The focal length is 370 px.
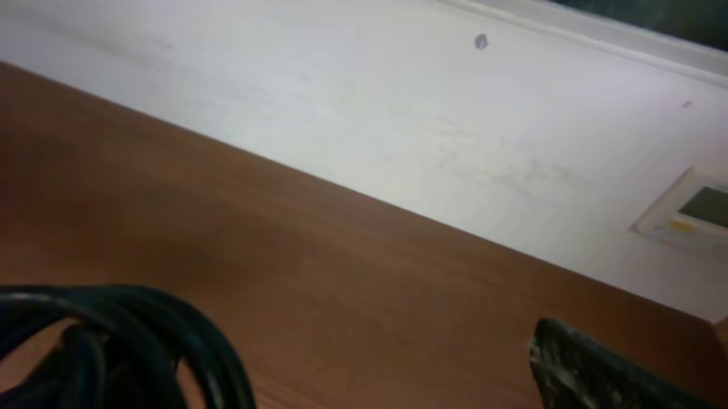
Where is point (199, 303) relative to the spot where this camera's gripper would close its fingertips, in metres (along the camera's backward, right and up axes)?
(-0.405, -0.219, -0.103)

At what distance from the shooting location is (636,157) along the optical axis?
1.756 feet

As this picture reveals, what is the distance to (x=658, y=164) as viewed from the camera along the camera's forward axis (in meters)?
0.53

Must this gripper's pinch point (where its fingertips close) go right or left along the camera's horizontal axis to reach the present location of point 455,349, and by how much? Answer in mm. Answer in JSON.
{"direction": "right", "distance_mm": 135}

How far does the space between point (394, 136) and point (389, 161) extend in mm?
52

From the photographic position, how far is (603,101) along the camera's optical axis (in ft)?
1.66

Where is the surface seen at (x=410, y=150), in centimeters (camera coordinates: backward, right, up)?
(-64.4, 8.5, 9.1)

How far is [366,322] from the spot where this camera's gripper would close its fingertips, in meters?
0.46

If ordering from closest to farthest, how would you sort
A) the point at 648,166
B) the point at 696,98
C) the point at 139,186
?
the point at 696,98, the point at 648,166, the point at 139,186

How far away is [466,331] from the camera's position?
1.817 ft

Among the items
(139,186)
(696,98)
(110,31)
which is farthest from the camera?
(110,31)

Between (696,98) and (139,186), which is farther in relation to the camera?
(139,186)

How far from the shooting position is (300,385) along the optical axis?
45.0 cm

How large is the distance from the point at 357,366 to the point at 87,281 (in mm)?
380

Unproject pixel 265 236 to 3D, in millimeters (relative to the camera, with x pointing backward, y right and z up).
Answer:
(-608, -157, -57)

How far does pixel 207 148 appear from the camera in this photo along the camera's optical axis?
0.75 m

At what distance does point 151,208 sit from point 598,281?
2.645 feet

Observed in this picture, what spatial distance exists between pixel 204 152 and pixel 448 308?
54.4cm

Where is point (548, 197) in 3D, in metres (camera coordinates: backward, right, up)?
(-0.616, 0.314, 0.009)

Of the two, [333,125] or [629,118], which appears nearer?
[629,118]

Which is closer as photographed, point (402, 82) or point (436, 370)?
point (436, 370)

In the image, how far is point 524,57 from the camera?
503 millimetres

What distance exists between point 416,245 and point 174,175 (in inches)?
18.03

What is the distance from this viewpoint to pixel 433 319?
557 millimetres

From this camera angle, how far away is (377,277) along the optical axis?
0.59 meters

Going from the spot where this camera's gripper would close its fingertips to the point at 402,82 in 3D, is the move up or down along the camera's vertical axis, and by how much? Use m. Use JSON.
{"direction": "up", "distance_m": 0.222}

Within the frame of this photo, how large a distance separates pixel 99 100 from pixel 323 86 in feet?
1.75
